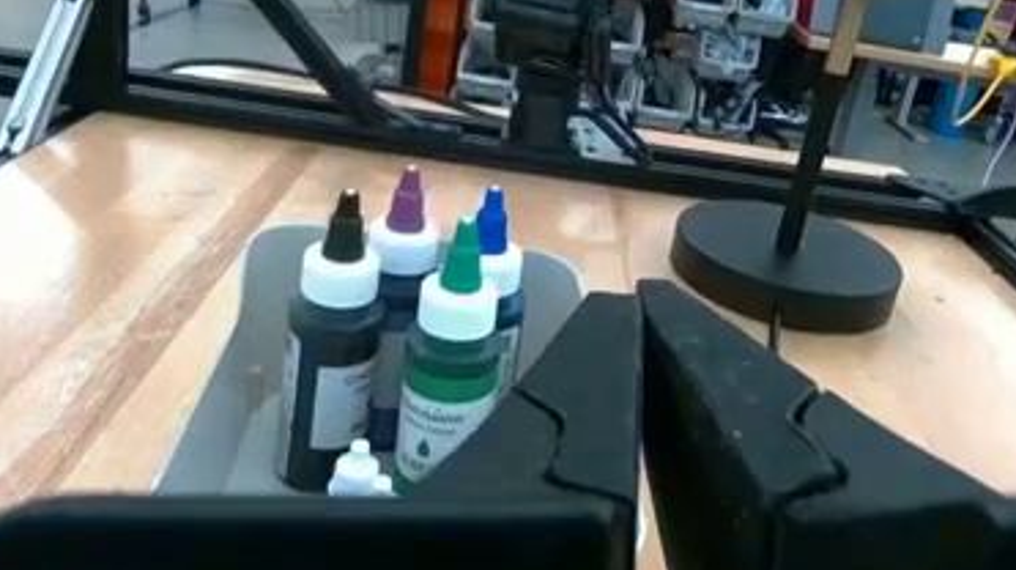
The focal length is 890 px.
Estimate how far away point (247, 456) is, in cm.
35.4
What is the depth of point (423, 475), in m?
0.317
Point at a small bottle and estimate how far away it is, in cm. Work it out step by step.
Position in the image: (335, 308)
Endpoints: (290, 335), (379, 345)
Size in the image = sqrt((379 - 290)^2 + (345 - 335)^2) = 90 px
Real size ≈ 3.2 cm
Depth = focal length * real size / size in the image = 890 * 3.2 / 90 = 31.6 cm
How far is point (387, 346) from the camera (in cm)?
33.8
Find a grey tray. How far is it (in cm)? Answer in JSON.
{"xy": [220, 467], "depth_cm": 33.6}
